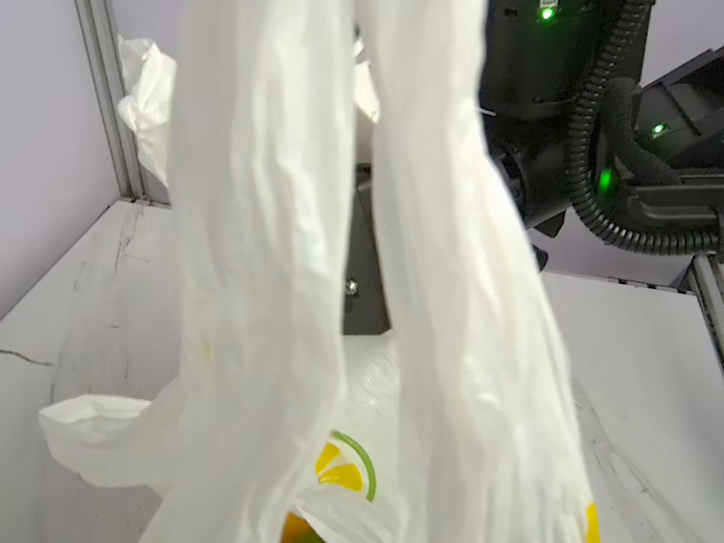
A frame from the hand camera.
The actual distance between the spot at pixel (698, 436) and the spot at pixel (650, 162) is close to 35.7 cm.
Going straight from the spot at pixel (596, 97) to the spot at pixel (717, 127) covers 5.0 cm.
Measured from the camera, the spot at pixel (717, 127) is 25.9 cm away.
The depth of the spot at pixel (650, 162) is 26.3 cm.
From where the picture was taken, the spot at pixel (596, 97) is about 25.5 cm away.
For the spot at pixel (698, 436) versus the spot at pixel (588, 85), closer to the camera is the spot at pixel (588, 85).
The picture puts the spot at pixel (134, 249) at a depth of 67.8 cm.
